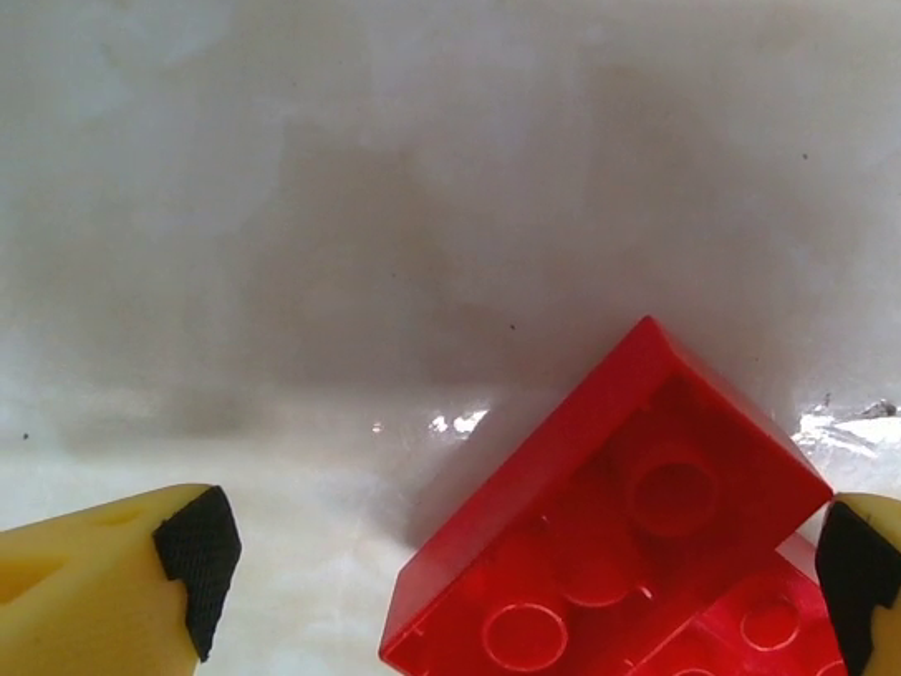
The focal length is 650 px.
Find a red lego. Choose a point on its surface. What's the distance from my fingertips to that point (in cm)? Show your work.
Where the fingertips would meet: pixel (524, 521), depth ~ 9.4 cm
Red lego: pixel (656, 489), depth ~ 9.4 cm
Ahead = object depth - fingertip depth = 9.4 - 9.4 = 0.0 cm
Right of the fingertips ~ 1.9 cm
Down from the fingertips ~ -0.5 cm
Total distance = sqrt(ahead**2 + right**2 + down**2) = sqrt(0.0**2 + 1.9**2 + (-0.5)**2) = 2.0 cm
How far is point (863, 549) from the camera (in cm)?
8.3
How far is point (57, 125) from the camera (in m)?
0.10
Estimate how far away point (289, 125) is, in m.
0.10
